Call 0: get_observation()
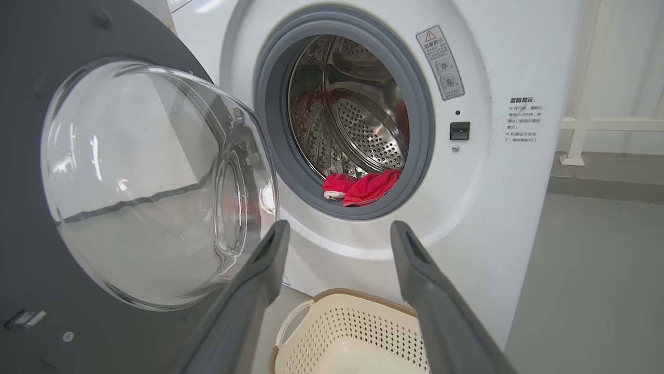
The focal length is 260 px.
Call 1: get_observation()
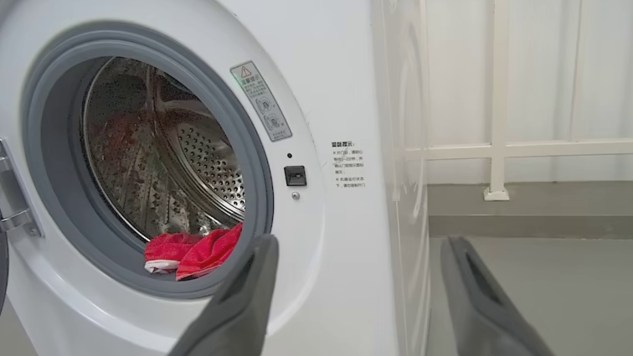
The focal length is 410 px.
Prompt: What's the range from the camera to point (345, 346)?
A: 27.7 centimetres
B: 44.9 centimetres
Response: B

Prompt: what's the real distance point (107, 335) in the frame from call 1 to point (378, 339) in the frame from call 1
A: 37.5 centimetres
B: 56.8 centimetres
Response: A

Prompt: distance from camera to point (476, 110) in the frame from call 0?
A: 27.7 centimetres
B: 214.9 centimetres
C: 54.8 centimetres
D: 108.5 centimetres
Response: A

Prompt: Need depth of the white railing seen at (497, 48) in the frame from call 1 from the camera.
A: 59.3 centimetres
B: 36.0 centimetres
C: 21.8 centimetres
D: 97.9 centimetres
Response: D

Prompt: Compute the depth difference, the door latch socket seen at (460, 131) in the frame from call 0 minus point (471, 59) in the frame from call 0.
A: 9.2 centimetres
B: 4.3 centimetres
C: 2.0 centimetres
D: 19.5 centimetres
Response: B

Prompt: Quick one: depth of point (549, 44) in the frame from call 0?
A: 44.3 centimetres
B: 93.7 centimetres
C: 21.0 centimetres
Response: C

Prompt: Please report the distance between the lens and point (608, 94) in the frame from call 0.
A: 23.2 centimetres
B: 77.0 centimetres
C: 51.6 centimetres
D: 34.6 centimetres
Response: B

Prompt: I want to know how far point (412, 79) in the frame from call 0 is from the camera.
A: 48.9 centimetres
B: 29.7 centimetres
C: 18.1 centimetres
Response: B

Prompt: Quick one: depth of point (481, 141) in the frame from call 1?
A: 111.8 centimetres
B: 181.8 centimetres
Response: A

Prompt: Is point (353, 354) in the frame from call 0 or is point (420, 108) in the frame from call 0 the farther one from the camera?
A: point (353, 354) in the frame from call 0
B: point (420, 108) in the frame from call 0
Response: A

